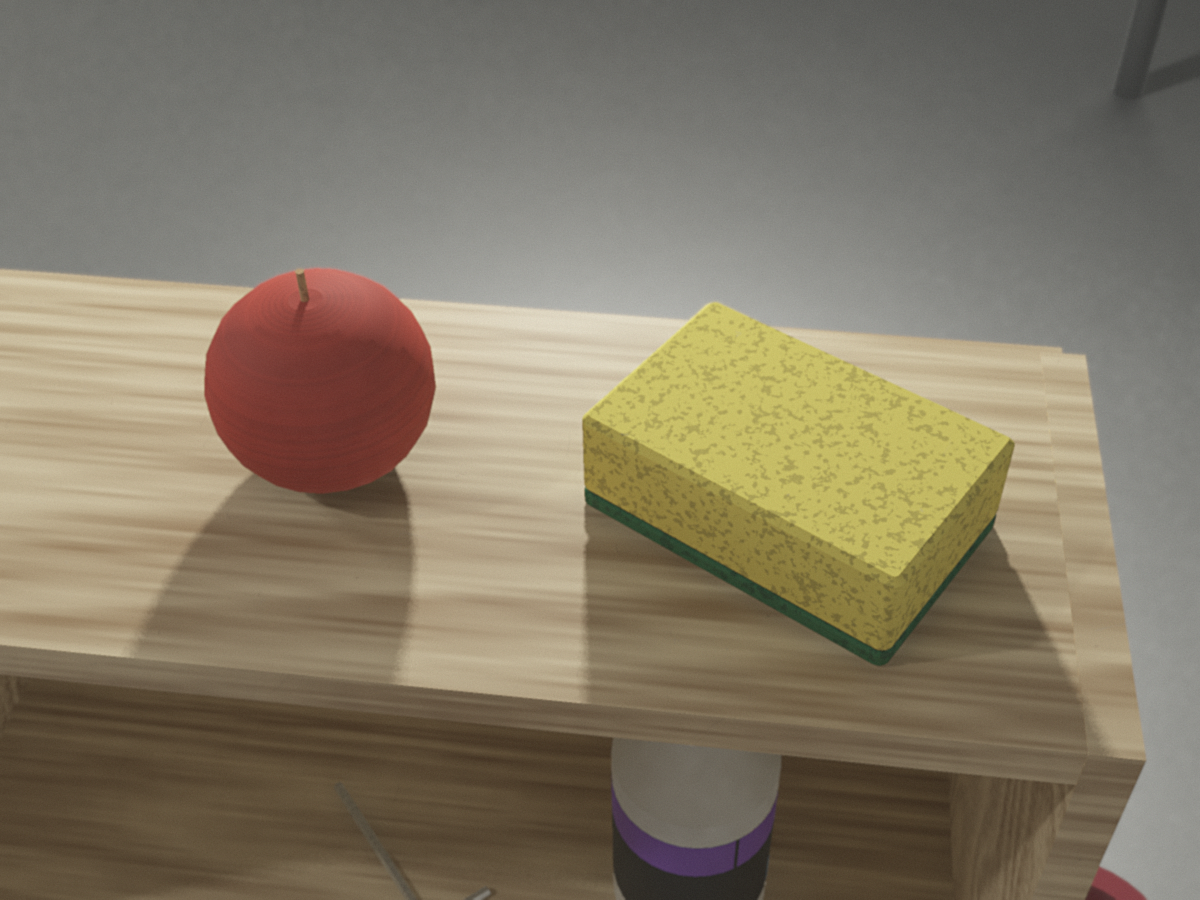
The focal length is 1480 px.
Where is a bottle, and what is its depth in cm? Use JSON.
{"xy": [691, 821], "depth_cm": 50.1}
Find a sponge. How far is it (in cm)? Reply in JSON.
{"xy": [796, 477], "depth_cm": 40.5}
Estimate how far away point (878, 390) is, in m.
0.429
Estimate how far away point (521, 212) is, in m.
1.275
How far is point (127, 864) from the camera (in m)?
0.594
